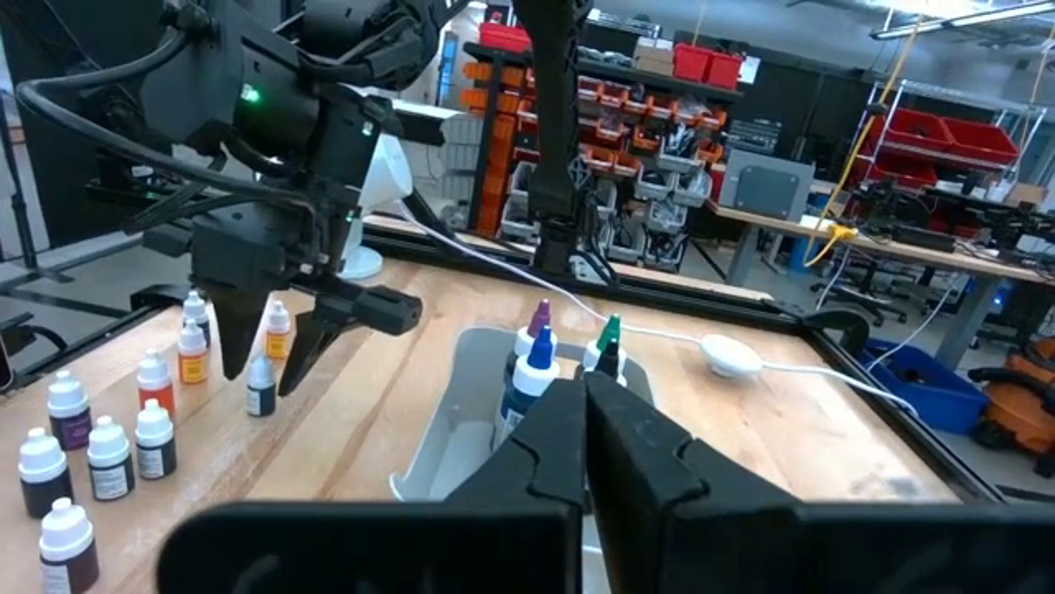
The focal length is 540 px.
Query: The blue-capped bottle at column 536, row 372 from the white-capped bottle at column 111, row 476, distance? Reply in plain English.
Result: Taking depth into account, the blue-capped bottle at column 536, row 372 and the white-capped bottle at column 111, row 476 are 0.239 m apart.
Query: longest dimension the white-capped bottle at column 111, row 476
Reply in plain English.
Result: End to end, the white-capped bottle at column 111, row 476 spans about 0.048 m.
